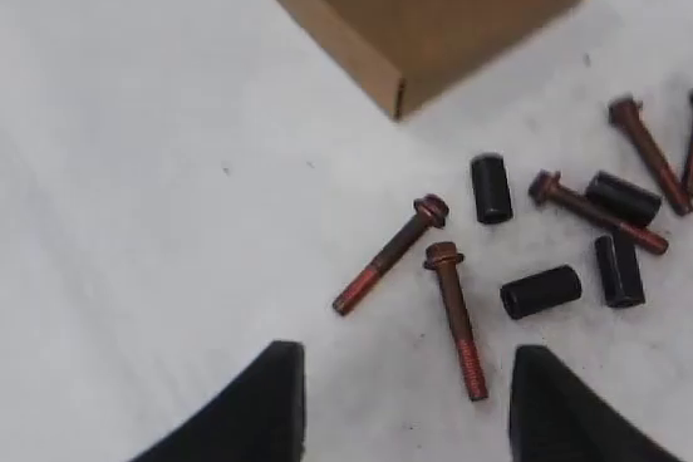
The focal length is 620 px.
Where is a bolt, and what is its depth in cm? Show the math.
Location: (455, 316)
Endpoints: (440, 242), (470, 399)
Apparent size = √((470 − 440)² + (399 − 242)²) = 160 px
Real size ≈ 7.3 cm
Distance from the camera = focal length × real size / apparent size = 620 × 7.3 / 160 = 28.3 cm
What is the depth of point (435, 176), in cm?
33.5
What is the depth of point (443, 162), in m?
0.34
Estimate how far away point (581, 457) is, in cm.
8.3
